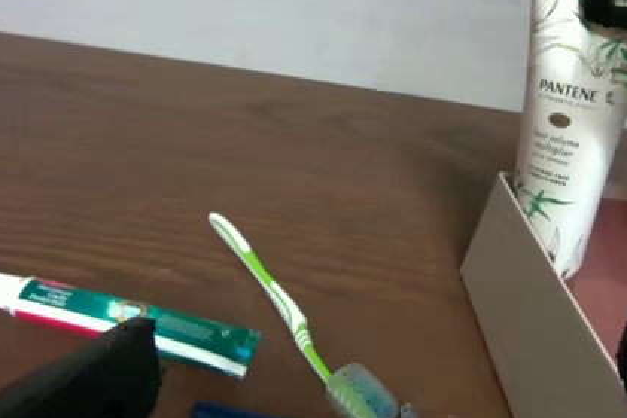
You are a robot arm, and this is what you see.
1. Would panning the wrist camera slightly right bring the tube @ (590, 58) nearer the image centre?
Yes.
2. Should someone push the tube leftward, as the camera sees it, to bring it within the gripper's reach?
Yes.
